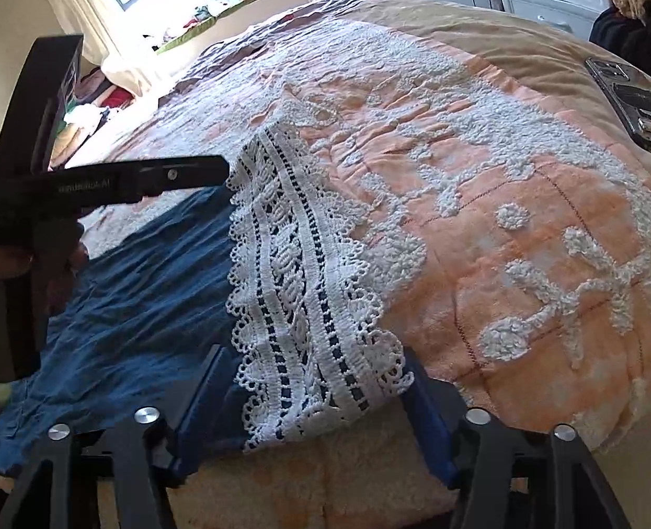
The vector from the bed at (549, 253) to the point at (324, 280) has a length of 9.8 cm.
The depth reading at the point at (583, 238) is 10.9 cm.
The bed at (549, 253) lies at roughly 11.4 cm from the camera.
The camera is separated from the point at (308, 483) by 10.7 cm.
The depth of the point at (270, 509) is 10.7 cm.
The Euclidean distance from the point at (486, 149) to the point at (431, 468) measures 17.0 cm.
